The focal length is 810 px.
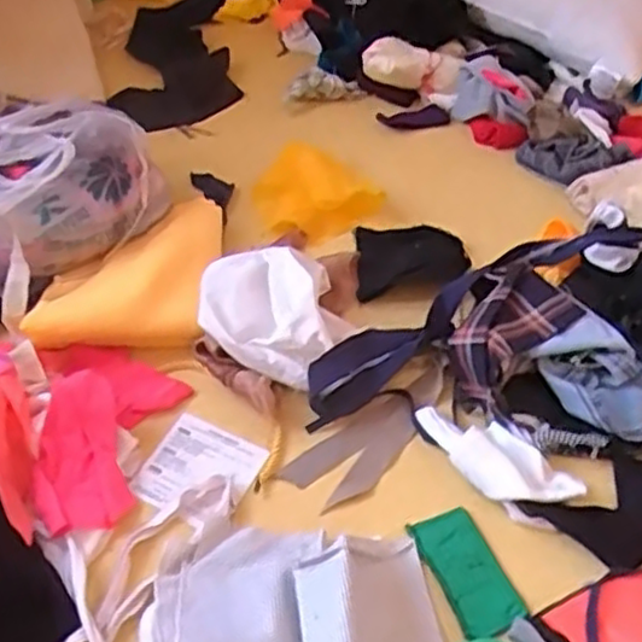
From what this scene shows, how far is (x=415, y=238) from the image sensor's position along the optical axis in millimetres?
912

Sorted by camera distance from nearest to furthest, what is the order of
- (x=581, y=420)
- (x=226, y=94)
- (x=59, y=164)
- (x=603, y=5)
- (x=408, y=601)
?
(x=408, y=601) → (x=581, y=420) → (x=59, y=164) → (x=603, y=5) → (x=226, y=94)

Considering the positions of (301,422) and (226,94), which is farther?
(226,94)

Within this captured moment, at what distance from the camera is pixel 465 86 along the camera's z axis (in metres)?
1.08

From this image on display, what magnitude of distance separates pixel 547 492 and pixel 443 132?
0.58m

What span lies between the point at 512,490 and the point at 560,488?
1.70 inches

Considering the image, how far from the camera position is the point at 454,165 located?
1070 mm

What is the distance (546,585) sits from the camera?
25.38 inches

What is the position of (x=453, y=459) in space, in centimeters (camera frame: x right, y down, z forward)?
(11.3, 11.8, 70.0)

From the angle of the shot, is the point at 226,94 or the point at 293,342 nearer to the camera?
the point at 293,342

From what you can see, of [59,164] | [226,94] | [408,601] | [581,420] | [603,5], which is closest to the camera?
[408,601]

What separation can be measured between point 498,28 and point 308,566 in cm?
86.5

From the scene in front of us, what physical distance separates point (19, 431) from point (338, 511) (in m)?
0.28

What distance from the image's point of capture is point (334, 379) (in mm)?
744

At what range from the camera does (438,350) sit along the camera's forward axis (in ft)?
2.62

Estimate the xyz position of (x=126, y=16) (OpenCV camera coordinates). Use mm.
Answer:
(-371, -581, 1501)

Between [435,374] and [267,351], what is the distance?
6.59 inches

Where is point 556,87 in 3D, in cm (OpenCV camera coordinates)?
(33.3, -33.0, 113.0)

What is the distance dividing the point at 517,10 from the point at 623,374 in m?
0.67

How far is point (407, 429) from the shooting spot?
0.75 meters

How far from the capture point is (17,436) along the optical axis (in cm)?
70.3

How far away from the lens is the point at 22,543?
2.064 ft

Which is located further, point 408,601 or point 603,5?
point 603,5
